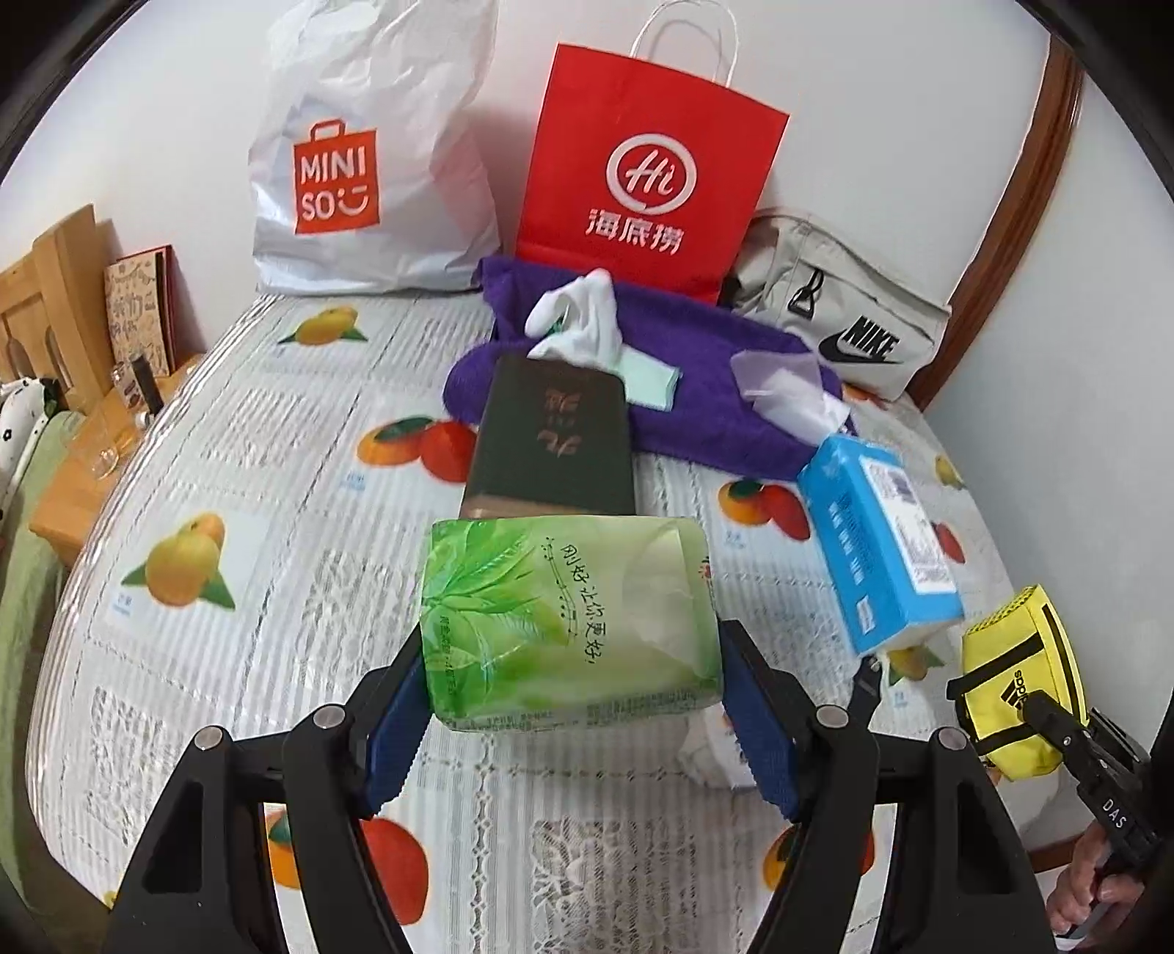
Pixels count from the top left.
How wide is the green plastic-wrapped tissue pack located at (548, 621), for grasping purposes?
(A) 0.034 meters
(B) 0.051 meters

B

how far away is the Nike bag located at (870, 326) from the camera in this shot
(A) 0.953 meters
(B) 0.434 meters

B

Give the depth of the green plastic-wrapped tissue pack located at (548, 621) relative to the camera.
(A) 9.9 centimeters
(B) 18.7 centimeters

A

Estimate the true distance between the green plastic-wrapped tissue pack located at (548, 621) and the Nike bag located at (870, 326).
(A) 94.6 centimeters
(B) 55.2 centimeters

B

